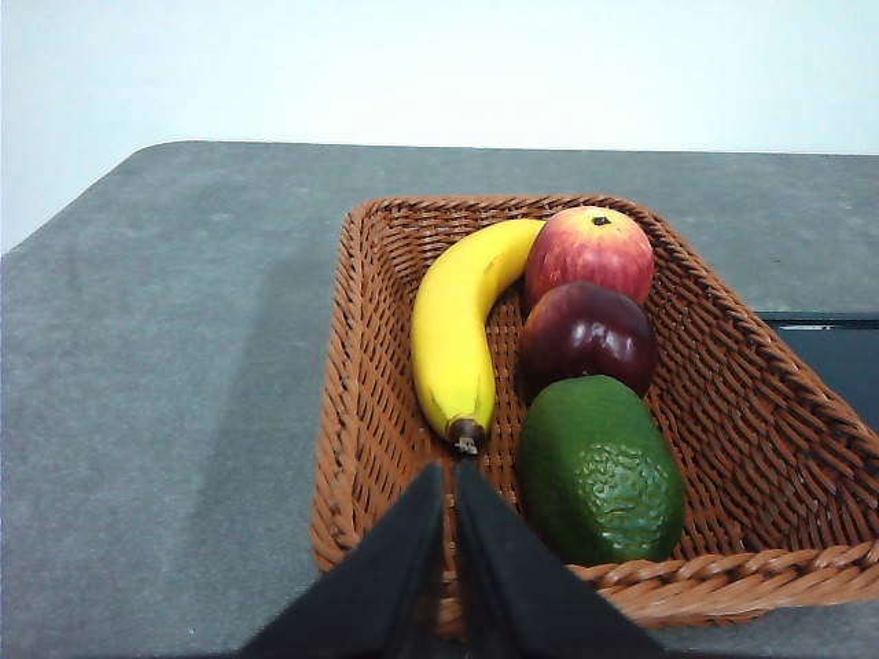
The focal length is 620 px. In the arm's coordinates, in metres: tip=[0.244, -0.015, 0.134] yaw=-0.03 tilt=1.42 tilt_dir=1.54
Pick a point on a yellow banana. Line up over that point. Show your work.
Yellow banana: at (456, 330)
Where the gripper would land: below the picture
Error right in the picture ≈ 0.002 m
Error up in the picture ≈ 0.161 m
Picture right, in the arm's axes = (cos(yaw), sin(yaw)) = (cos(-0.03), sin(-0.03)) = (1.000, -0.030)
Picture up, in the arm's axes = (-sin(yaw), cos(yaw)) = (0.030, 1.000)
Move = error right × picture right + error up × picture up = 0.002 × (1.000, -0.030) + 0.161 × (0.030, 1.000) = (0.007, 0.161) m
Goal = tip + move = (0.244, -0.015) + (0.007, 0.161) = (0.251, 0.146) m
Length of the move = √(0.007² + 0.161²) = 0.161 m
Lined up before moving (within 0.02 m)? 0.161 ≥ 0.02, so no
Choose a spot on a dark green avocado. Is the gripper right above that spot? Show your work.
Dark green avocado: at (602, 471)
Where the gripper would land: below the picture
Error right in the picture ≈ 0.050 m
Error up in the picture ≈ 0.068 m
Picture right, in the arm's axes = (cos(yaw), sin(yaw)) = (cos(-0.03), sin(-0.03)) = (1.000, -0.030)
Picture up, in the arm's axes = (-sin(yaw), cos(yaw)) = (0.030, 1.000)
Move = error right × picture right + error up × picture up = 0.050 × (1.000, -0.030) + 0.068 × (0.030, 1.000) = (0.052, 0.067) m
Goal = tip + move = (0.244, -0.015) + (0.052, 0.067) = (0.296, 0.052) m
Length of the move = √(0.052² + 0.067²) = 0.085 m
Lined up (within 0.02 m)? 0.085 ≥ 0.02, so no
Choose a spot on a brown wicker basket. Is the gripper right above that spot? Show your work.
Brown wicker basket: at (364, 412)
Where the gripper would land: below the picture
Error right in the picture ≈ -0.033 m
Error up in the picture ≈ 0.097 m
Picture right, in the arm's axes = (cos(yaw), sin(yaw)) = (cos(-0.03), sin(-0.03)) = (1.000, -0.030)
Picture up, in the arm's axes = (-sin(yaw), cos(yaw)) = (0.030, 1.000)
Move = error right × picture right + error up × picture up = -0.033 × (1.000, -0.030) + 0.097 × (0.030, 1.000) = (-0.030, 0.098) m
Goal = tip + move = (0.244, -0.015) + (-0.030, 0.098) = (0.214, 0.083) m
Length of the move = √((-0.030)² + 0.098²) = 0.102 m
Lined up (within 0.02 m)? 0.102 ≥ 0.02, so no
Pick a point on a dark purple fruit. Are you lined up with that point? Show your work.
Dark purple fruit: at (588, 332)
Where the gripper would land: below the picture
Error right in the picture ≈ 0.061 m
Error up in the picture ≈ 0.146 m
Picture right, in the arm's axes = (cos(yaw), sin(yaw)) = (cos(-0.03), sin(-0.03)) = (1.000, -0.030)
Picture up, in the arm's axes = (-sin(yaw), cos(yaw)) = (0.030, 1.000)
Move = error right × picture right + error up × picture up = 0.061 × (1.000, -0.030) + 0.146 × (0.030, 1.000) = (0.065, 0.144) m
Goal = tip + move = (0.244, -0.015) + (0.065, 0.144) = (0.309, 0.129) m
Length of the move = √(0.065² + 0.144²) = 0.158 m
Lined up (within 0.02 m)? 0.158 ≥ 0.02, so no
